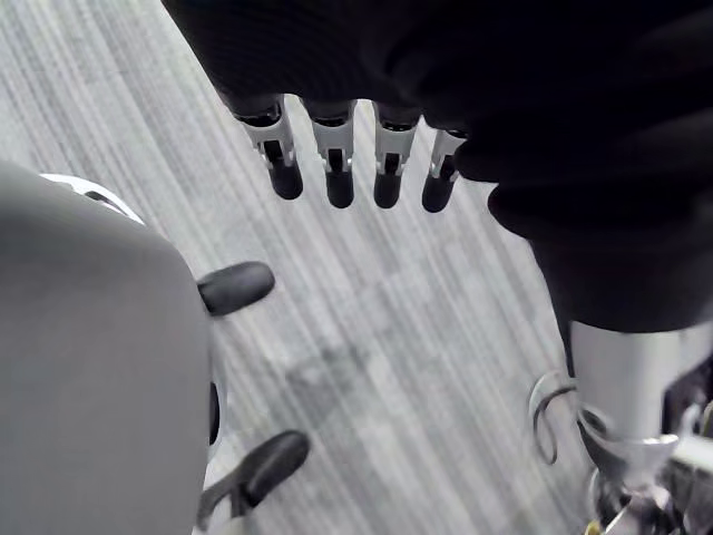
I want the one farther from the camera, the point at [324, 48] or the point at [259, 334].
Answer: point at [259, 334]
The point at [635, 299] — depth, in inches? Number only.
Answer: 2.8
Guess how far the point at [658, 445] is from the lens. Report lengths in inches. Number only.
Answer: 4.5
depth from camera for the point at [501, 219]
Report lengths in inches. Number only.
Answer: 2.9
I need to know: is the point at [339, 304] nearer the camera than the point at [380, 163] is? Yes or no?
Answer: No
